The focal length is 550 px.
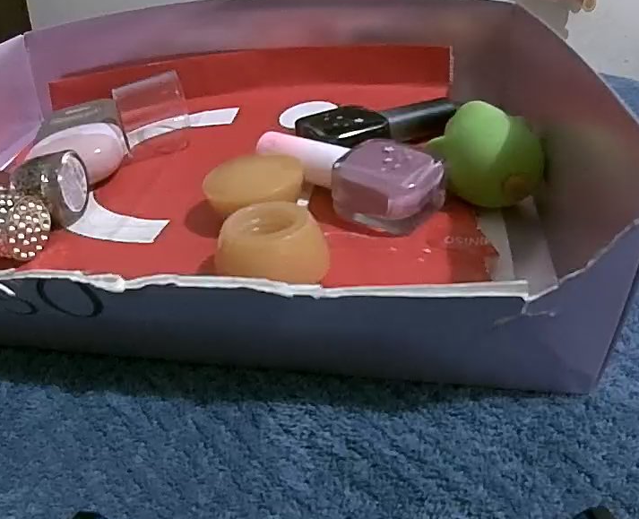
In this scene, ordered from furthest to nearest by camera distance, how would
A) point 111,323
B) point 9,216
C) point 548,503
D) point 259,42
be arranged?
point 259,42, point 9,216, point 111,323, point 548,503

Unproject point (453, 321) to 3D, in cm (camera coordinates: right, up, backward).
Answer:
(2.9, -1.3, -11.6)

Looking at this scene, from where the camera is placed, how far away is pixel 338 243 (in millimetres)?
192

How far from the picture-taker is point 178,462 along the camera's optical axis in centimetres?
12.4

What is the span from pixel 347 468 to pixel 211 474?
0.033 m

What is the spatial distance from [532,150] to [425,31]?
0.133 metres

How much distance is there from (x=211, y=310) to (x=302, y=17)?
0.232 meters

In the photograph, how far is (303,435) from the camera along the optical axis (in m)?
0.129

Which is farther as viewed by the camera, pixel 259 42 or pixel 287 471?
pixel 259 42

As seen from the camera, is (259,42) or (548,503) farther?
(259,42)

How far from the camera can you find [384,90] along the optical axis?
1.012 ft

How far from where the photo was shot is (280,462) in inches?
4.84

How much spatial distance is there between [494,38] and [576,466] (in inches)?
9.64

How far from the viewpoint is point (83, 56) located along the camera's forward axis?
0.323 metres

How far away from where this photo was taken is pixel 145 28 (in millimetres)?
310

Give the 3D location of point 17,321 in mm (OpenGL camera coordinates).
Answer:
(-86, -14, -140)

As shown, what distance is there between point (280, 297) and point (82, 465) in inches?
2.70

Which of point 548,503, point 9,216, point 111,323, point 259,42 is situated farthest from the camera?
point 259,42

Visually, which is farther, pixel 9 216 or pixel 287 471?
pixel 9 216

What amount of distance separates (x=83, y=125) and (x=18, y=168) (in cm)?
6.5

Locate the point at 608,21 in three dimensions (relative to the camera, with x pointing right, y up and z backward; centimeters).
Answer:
(76.3, 68.6, -125.8)

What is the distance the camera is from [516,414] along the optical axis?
0.427 feet

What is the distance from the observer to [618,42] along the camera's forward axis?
1283mm
